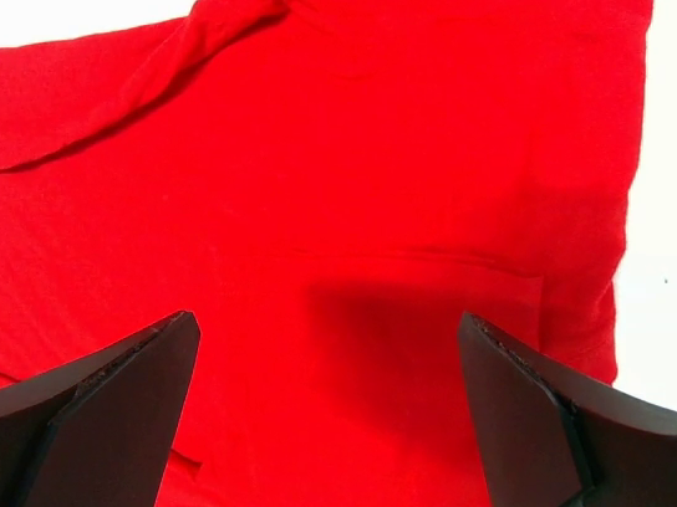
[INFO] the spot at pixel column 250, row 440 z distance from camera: 10.9 inches.
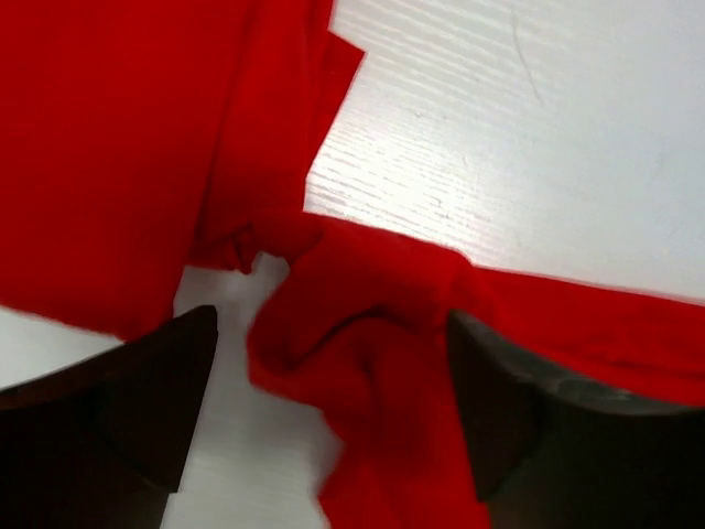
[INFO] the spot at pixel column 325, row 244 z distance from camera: 5.8 inches.
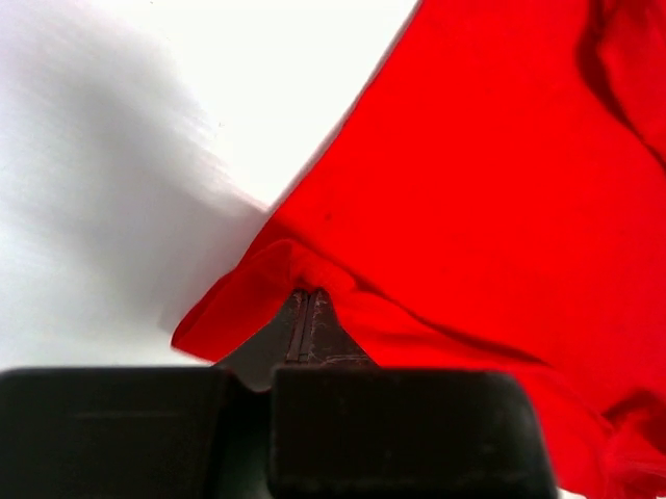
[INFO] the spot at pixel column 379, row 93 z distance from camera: 6.9 inches.
